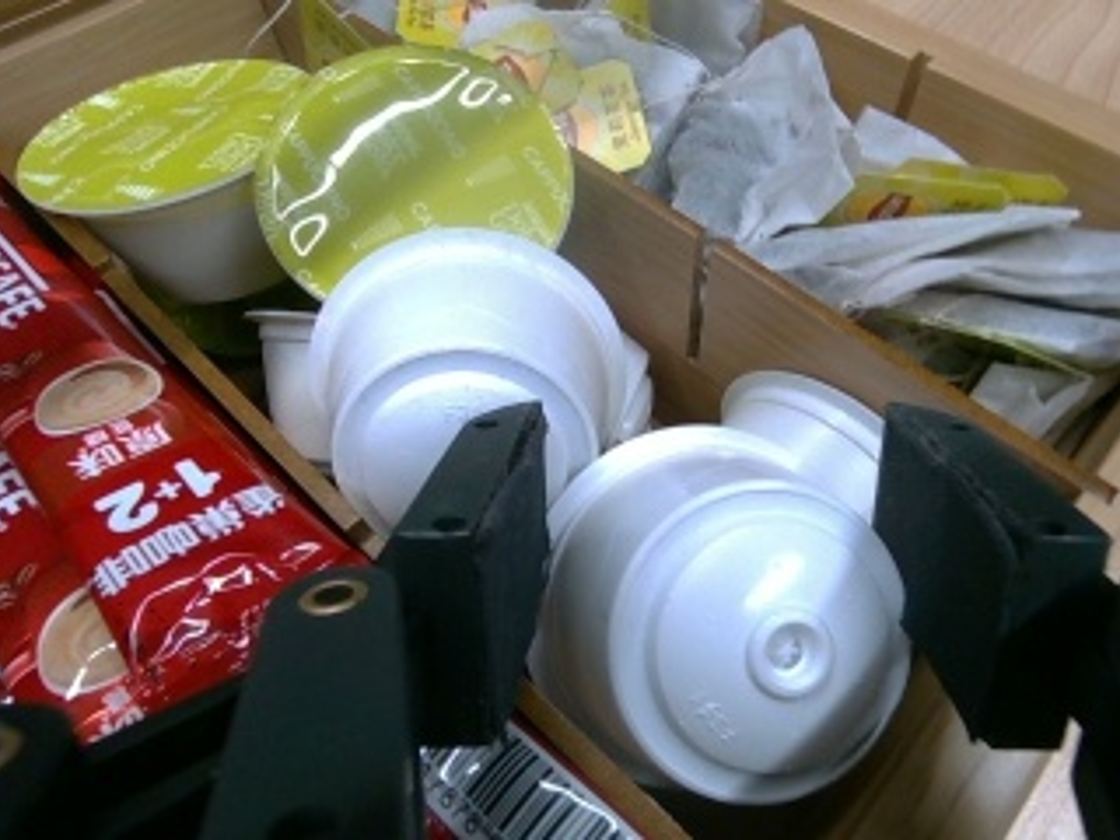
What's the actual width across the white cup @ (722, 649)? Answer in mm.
44 mm
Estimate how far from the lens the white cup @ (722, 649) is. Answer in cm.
8.1 cm
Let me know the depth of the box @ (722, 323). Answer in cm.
13.9 cm
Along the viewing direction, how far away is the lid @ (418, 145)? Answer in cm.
12.9 cm
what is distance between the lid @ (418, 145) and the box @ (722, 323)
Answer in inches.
2.4 in
